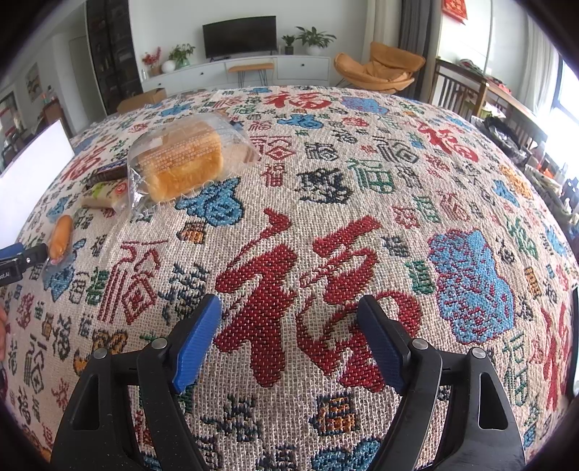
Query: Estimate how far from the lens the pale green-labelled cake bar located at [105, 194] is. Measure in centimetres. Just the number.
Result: 15.8
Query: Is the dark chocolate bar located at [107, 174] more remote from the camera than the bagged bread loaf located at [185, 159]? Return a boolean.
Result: true
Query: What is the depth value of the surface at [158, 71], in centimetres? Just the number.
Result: 191.5
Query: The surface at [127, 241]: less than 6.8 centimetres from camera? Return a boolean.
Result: false
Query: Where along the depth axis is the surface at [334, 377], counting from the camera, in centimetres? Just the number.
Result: 9.4
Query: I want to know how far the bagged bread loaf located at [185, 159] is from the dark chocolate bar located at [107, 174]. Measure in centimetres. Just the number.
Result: 13.3
